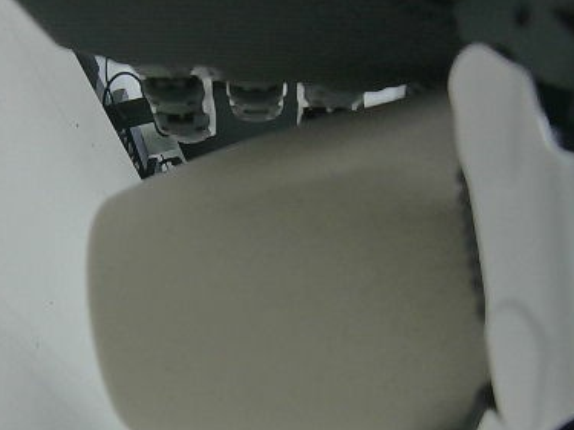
[request] Please determine how far apart the surface at (55, 91) and the surface at (554, 68) are.
[reply] About 715 mm.
[request] Please determine how far apart the surface at (332, 127) and the surface at (349, 244) are.
[reply] About 22 mm.
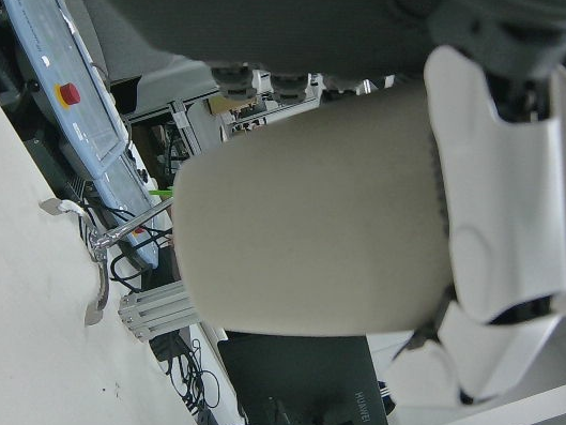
[request] Please determine how far apart the surface at (131, 14) and the surface at (457, 176) are.
[reply] About 62 mm.
[request] Please determine how far apart the surface at (217, 318) and the surface at (347, 418) are.
[reply] About 1169 mm.
